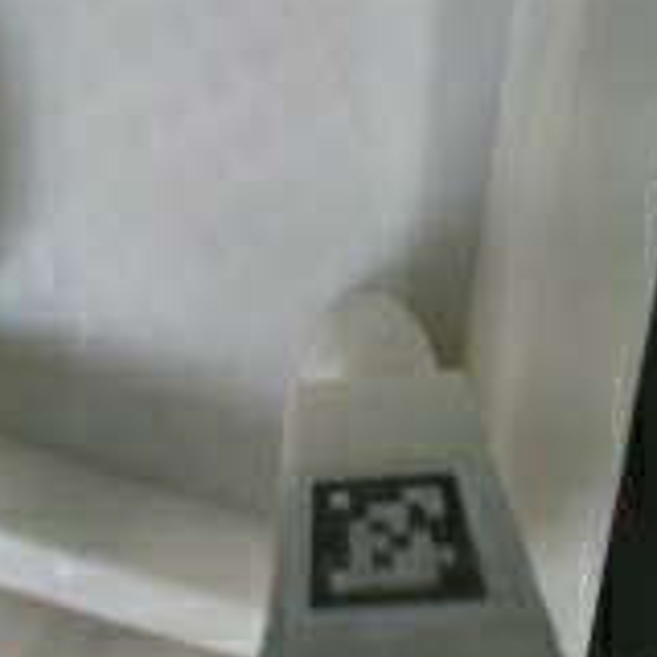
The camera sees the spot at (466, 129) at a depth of 13.5 centimetres.
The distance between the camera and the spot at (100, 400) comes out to 14.3 centimetres.
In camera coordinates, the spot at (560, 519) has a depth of 12.0 centimetres.
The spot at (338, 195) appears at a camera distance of 13.8 centimetres.
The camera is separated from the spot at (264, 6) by 13.3 centimetres.
